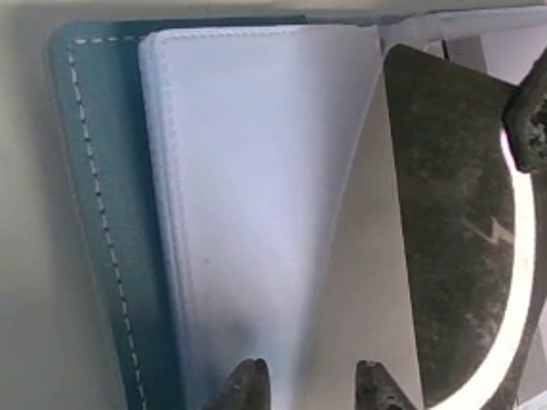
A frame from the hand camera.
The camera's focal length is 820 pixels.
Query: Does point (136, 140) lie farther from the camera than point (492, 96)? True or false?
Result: false
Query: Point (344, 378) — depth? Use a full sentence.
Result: Point (344, 378) sits 16.1 centimeters from the camera.
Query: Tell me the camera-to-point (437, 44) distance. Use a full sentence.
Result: Seen from the camera, point (437, 44) lies at a depth of 18.2 centimeters.
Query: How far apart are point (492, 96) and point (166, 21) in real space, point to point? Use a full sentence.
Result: The vector from point (492, 96) to point (166, 21) has a length of 6.8 centimeters.
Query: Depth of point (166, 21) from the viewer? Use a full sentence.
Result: From the viewpoint of this photo, point (166, 21) is 15.2 centimeters away.
